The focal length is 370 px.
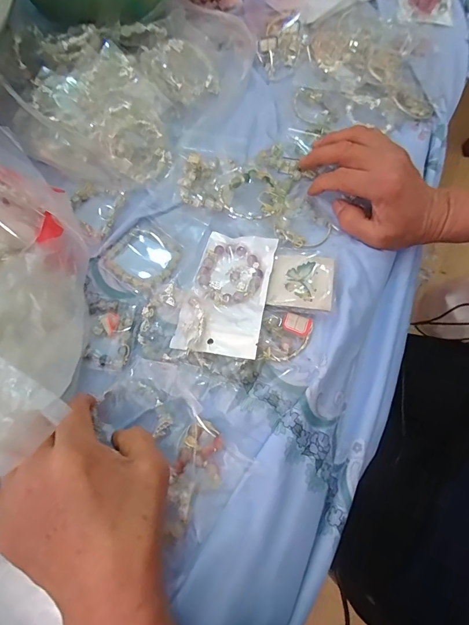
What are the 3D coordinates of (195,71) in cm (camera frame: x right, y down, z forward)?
(-4.5, -28.3, 42.9)

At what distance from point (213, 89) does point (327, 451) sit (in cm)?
41.8

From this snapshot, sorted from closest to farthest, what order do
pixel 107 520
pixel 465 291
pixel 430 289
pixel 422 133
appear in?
pixel 107 520 → pixel 422 133 → pixel 465 291 → pixel 430 289

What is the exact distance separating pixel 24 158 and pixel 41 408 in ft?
0.600

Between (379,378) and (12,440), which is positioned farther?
(379,378)

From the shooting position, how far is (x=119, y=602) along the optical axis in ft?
0.630

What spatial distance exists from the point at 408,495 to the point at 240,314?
0.305 meters

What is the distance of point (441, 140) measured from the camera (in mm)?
425

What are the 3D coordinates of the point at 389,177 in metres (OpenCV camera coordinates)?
(0.139, -0.121, 0.329)

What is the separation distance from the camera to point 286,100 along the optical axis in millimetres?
432

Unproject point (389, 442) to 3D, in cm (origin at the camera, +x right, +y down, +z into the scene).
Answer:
(19.1, 16.1, 45.0)

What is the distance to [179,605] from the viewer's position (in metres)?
0.244

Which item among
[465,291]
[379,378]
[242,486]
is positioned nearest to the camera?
[242,486]

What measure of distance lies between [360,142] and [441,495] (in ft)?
1.291

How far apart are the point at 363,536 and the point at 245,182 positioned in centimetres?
40.3

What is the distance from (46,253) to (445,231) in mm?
362

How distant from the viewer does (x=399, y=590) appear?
0.372 metres

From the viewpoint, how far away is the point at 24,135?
37.0 centimetres

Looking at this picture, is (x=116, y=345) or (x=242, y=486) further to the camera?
(x=116, y=345)

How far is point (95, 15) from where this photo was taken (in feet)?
1.338

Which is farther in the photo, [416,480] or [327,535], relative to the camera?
[416,480]

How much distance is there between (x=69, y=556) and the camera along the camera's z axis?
0.202 meters

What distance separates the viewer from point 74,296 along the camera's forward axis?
0.924 feet
